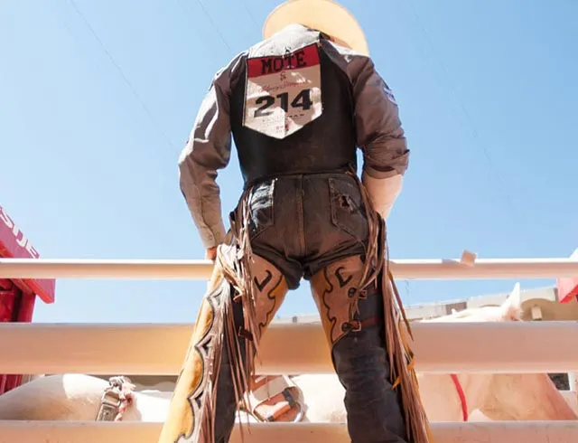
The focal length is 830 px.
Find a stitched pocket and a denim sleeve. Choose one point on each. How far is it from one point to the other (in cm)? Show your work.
Stitched pocket: at (348, 208), depth ≈ 219.0 cm
Denim sleeve: at (208, 157), depth ≈ 234.3 cm
Gap in the image plane ≈ 40.9 cm
Depth gap = 234.3 - 219.0 = 15.3 cm
Straight-line distance = sqrt(gap in the image plane^2 + depth gap^2) = sqrt(40.9^2 + 15.3^2) = 43.7 cm
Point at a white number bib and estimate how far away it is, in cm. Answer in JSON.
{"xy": [283, 92], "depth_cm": 230.9}
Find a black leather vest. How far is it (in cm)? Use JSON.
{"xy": [308, 140], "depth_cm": 224.8}
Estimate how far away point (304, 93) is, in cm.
227.7
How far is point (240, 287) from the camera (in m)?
2.15
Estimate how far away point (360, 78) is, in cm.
230.1
